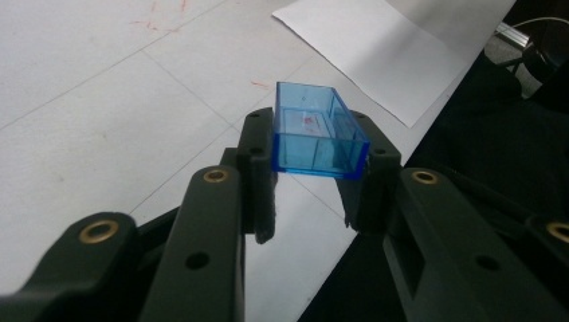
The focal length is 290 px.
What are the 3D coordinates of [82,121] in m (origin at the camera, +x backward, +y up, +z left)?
(-0.181, 0.025, 0.127)

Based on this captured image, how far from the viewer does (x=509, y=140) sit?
24.1 cm

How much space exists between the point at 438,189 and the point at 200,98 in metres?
0.171

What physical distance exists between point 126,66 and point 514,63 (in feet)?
4.223

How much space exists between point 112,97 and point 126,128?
0.027 metres

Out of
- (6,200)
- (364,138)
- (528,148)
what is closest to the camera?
(364,138)

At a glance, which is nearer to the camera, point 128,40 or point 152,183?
point 152,183

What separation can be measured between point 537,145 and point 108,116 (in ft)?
1.067

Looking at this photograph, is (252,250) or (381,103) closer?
(252,250)

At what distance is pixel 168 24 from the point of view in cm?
22.8

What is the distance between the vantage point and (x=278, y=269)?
0.164 metres

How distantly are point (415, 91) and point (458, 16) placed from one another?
0.415 feet

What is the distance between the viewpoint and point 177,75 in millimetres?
209

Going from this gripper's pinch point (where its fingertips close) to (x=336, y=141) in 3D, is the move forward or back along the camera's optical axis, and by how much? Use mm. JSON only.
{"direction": "back", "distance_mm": 24}

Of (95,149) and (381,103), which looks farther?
(381,103)

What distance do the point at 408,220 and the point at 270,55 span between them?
193mm

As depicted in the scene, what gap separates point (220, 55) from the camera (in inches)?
8.79

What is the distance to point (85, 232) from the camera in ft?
0.195

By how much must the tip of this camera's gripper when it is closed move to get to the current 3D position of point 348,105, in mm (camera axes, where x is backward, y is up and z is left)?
(-116, 38, -44)

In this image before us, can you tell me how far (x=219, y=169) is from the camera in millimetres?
80

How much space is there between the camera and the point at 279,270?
163mm

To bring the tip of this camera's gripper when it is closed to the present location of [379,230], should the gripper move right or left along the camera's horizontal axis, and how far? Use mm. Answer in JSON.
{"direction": "right", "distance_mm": 25}

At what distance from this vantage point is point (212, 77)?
213 millimetres

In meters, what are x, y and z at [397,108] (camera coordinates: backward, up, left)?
(-0.231, 0.042, -0.090)

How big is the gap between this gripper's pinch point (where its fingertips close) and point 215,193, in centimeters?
4.5

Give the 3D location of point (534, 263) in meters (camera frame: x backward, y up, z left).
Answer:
(-0.063, -0.022, -0.055)

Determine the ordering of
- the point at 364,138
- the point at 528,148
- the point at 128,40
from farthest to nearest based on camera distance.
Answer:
the point at 528,148
the point at 128,40
the point at 364,138
